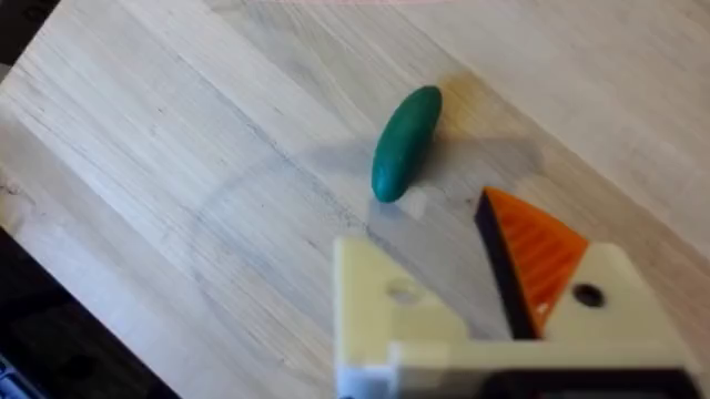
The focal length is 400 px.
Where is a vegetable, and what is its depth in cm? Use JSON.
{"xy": [407, 142], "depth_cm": 28.9}
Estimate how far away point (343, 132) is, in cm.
32.7
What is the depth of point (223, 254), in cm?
33.8
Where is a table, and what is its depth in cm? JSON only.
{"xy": [168, 166], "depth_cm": 35.1}
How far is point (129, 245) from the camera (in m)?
0.353
